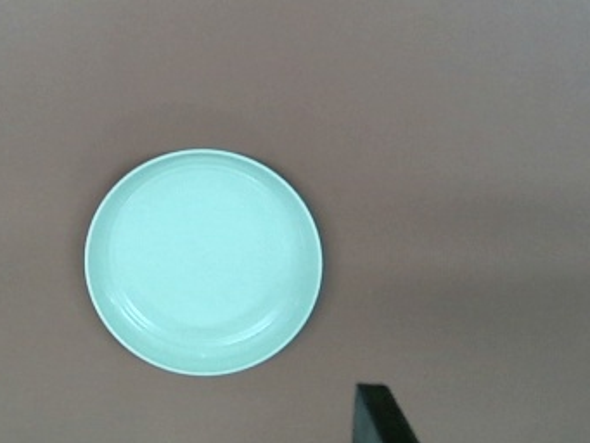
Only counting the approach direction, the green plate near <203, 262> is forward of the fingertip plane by 41.2cm.
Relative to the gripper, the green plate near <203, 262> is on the right.
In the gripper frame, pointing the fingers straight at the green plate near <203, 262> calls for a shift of 1.2cm right and 8.1cm down.
